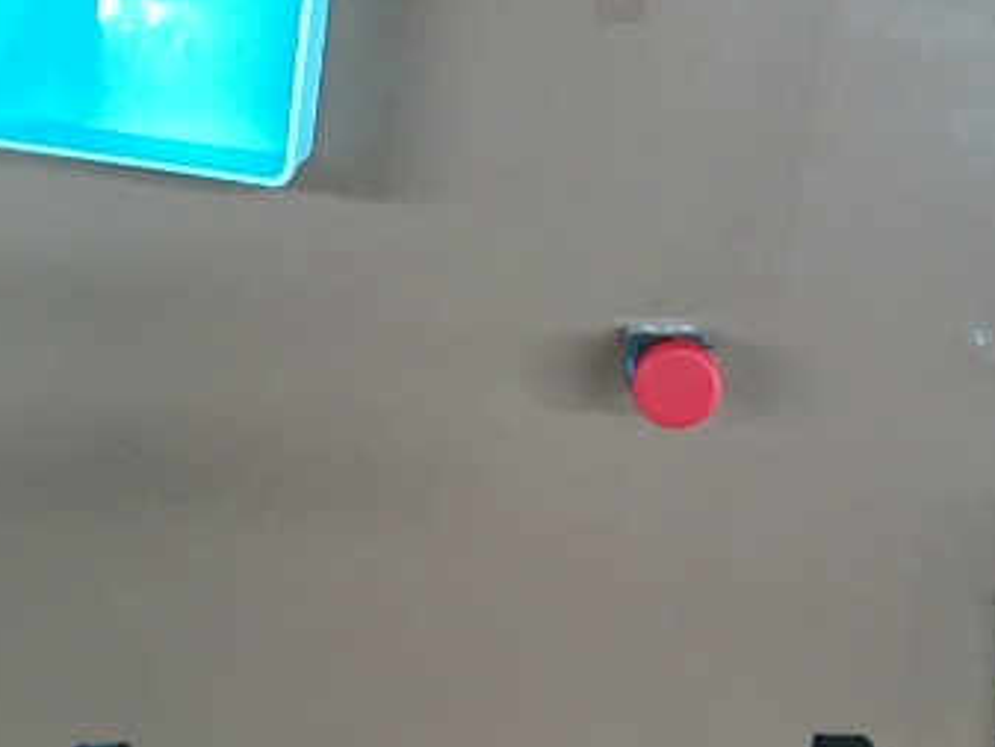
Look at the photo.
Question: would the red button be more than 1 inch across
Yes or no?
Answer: yes

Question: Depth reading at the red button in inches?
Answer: 19.4 inches

